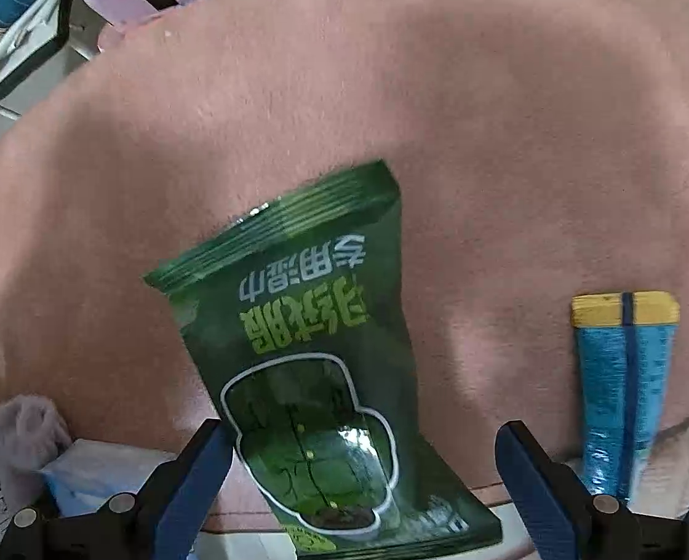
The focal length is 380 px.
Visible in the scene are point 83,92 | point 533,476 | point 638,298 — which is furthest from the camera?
point 83,92

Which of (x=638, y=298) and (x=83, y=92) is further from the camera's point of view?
(x=83, y=92)

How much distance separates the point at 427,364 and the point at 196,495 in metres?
0.08

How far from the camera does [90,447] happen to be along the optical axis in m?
0.14

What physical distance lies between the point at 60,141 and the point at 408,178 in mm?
165

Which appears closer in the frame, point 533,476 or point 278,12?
point 533,476

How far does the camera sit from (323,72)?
12.2cm

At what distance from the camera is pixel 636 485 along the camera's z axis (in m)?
0.11

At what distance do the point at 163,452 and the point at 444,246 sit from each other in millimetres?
143

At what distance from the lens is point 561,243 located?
11.5 centimetres

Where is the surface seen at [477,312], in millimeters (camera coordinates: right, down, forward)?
(44, 10, 121)

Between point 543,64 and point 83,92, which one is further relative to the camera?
point 83,92

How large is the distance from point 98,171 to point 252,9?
93mm

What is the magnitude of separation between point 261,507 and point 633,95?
0.23 m

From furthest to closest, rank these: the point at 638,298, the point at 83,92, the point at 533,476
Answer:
1. the point at 83,92
2. the point at 638,298
3. the point at 533,476

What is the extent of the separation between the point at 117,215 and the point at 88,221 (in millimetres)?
19

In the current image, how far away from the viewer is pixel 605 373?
0.11 metres

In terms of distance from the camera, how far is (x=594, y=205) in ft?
0.37

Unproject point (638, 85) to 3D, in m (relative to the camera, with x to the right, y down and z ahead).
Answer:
(0.116, -0.083, 0.104)

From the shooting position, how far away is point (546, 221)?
0.12 meters

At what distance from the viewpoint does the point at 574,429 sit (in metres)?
0.12

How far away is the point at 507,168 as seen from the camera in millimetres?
116

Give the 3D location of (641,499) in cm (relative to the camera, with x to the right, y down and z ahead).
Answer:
(13.8, 9.8, 11.3)
